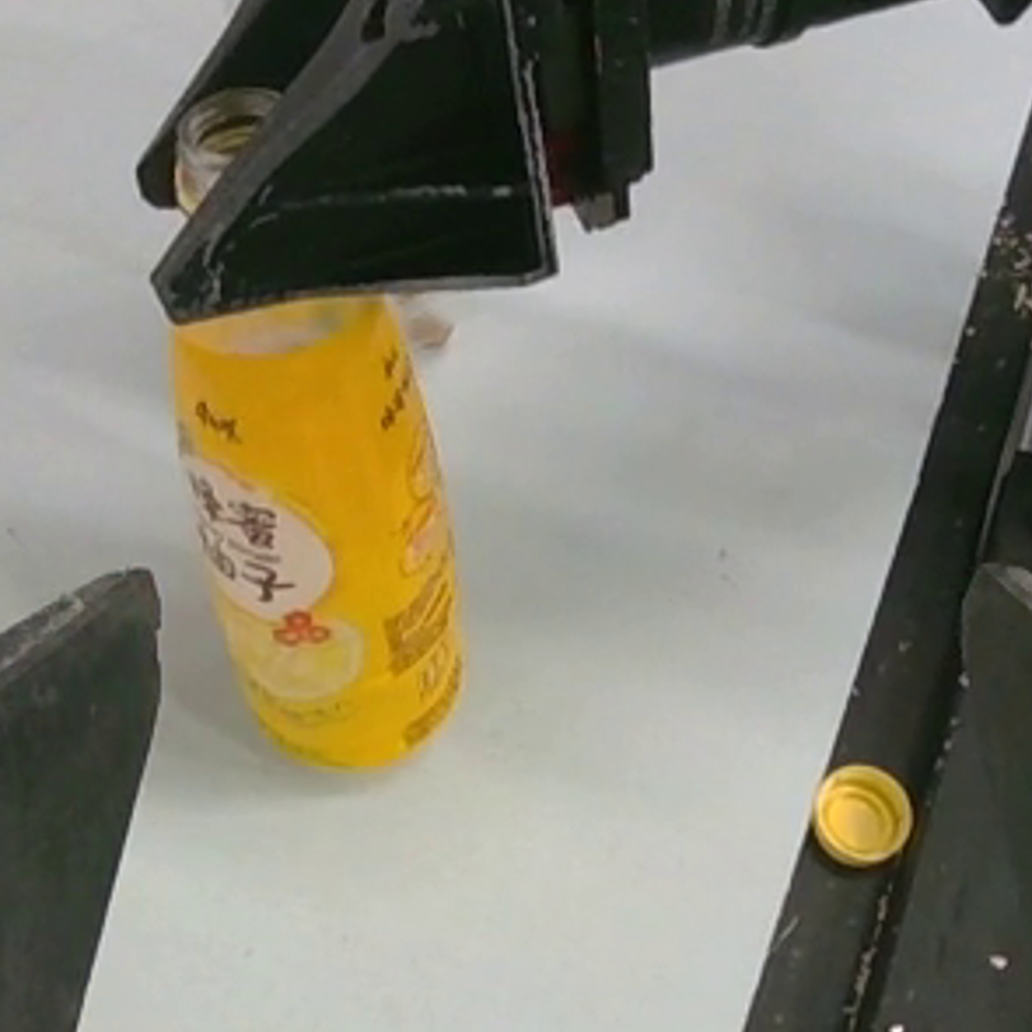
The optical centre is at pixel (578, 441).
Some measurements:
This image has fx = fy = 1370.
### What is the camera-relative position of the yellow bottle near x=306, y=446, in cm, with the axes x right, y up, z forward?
(-6.2, -0.1, 31.3)

